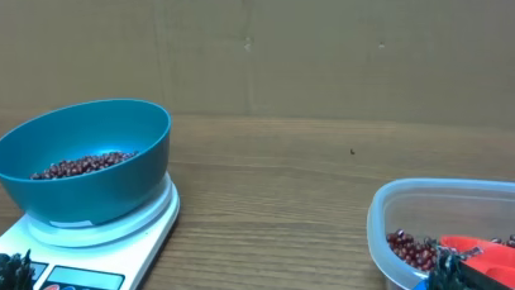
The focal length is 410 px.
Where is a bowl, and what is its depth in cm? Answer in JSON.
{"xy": [111, 126], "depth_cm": 46.3}
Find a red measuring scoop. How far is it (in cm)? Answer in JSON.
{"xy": [514, 267], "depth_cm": 26.8}
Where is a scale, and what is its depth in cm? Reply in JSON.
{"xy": [91, 260], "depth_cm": 34.5}
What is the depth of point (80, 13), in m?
0.671
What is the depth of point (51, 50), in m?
0.716
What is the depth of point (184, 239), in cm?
39.3
